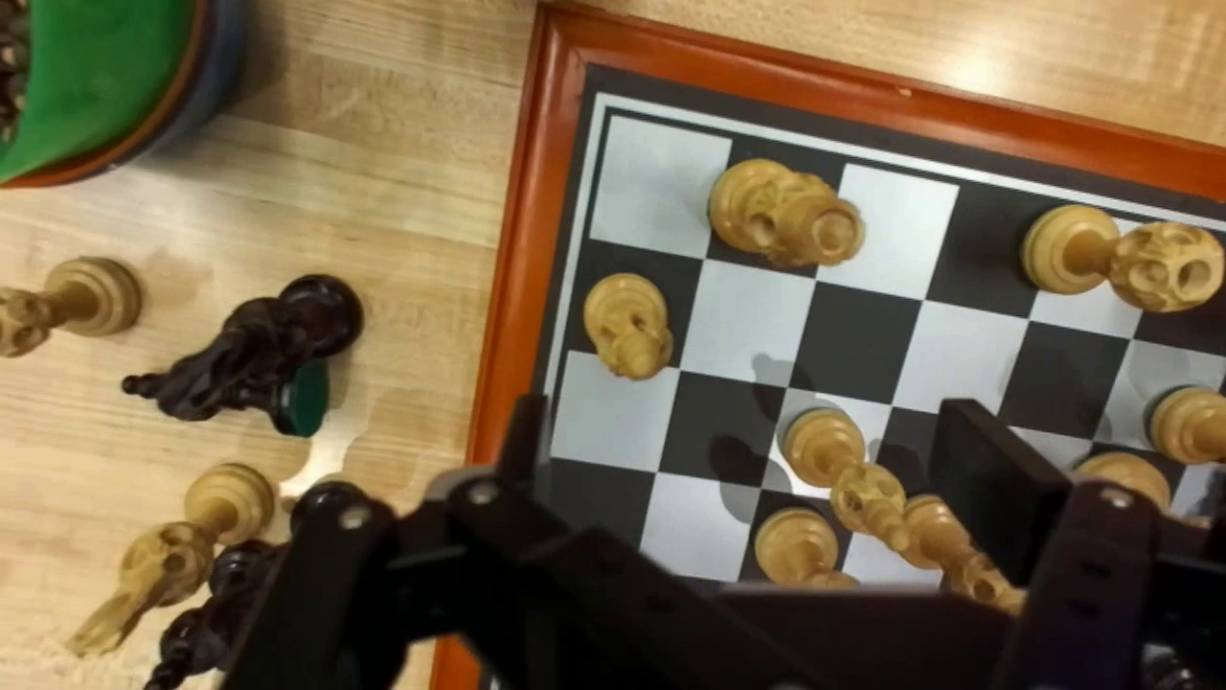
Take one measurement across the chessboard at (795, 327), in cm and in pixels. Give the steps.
True size ≈ 24.5 cm
Opposite edges: (498, 274), (1160, 394)
Size in the image = √((1160 − 498)² + (394 − 274)²) = 673 px
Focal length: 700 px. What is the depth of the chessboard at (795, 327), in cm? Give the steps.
Distance = focal length × true size / size in the image = 700 × 24.5 / 673 = 25.5 cm
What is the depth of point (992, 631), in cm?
8.6
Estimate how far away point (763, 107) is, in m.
0.232
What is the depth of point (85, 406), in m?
0.266
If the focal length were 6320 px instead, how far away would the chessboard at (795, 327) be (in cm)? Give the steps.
Distance = focal length × true size / size in the image = 6320 × 24.5 / 673 = 230.1 cm
